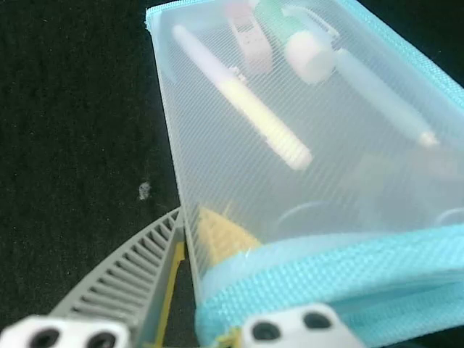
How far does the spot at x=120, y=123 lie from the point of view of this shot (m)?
Estimated at 0.222 m.

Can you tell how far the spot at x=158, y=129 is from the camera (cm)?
The spot at x=158, y=129 sits about 22.1 cm away.

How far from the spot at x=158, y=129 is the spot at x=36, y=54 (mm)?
~99 mm

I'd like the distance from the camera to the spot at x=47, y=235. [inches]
That's 8.7 in.

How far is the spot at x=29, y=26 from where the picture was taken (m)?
It's about 0.227 m away.

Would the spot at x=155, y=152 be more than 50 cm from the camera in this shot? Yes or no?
no

